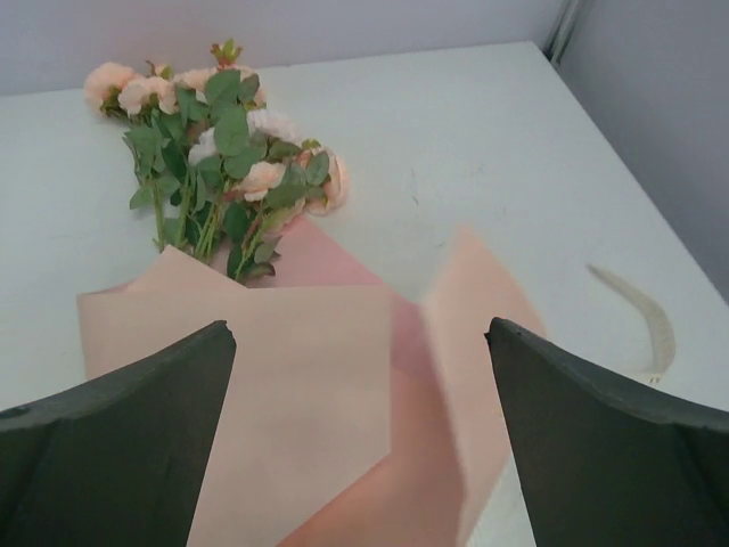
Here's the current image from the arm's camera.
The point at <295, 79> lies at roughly 631 mm from the camera.
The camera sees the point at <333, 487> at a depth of 345 mm.
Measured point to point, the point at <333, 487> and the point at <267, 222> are 258 mm apart.
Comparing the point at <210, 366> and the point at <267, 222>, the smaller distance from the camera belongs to the point at <210, 366>.
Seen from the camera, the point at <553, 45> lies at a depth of 713 mm.
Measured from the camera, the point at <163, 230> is 473 mm away.
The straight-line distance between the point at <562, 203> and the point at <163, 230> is 457 mm.
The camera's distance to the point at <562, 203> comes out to 530 mm.
